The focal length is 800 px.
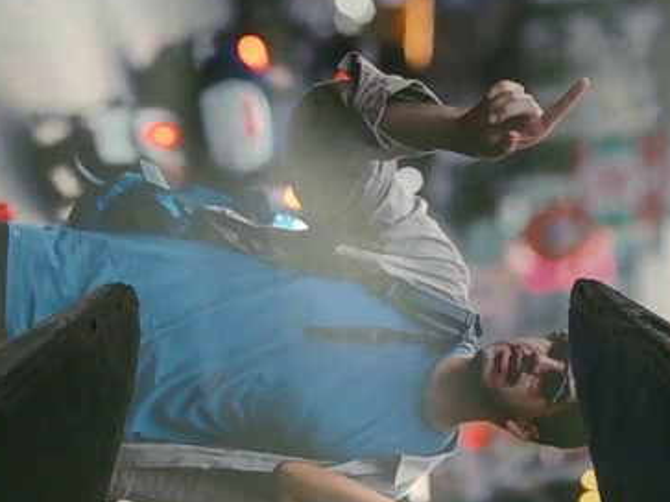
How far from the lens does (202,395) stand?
253 millimetres

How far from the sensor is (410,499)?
0.264m

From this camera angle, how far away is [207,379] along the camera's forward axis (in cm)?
25.0

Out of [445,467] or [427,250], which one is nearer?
[427,250]

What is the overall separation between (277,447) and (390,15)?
0.139 metres

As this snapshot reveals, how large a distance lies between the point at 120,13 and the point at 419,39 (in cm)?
7.8

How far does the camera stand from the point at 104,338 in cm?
12.9

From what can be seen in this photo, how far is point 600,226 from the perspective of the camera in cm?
22.2

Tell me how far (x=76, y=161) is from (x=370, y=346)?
0.329ft

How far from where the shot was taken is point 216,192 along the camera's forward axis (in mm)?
225

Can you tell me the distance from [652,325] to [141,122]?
0.492ft

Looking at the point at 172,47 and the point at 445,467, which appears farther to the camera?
the point at 445,467

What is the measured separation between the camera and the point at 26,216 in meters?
0.231

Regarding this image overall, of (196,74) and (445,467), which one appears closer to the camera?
(196,74)

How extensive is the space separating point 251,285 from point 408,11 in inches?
3.56

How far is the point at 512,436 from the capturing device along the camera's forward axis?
0.252 meters

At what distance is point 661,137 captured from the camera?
0.691 ft

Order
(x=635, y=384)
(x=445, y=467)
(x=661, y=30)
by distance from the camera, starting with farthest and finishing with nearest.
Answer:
(x=445, y=467) → (x=661, y=30) → (x=635, y=384)

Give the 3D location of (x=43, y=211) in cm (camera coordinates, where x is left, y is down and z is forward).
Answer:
(8.3, -1.2, 23.0)

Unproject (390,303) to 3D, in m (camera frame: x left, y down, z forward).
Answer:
(-0.016, 0.015, 0.236)

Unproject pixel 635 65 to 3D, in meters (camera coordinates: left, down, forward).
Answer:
(-0.079, -0.048, 0.203)

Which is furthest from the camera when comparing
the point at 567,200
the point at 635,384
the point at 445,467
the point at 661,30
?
the point at 445,467
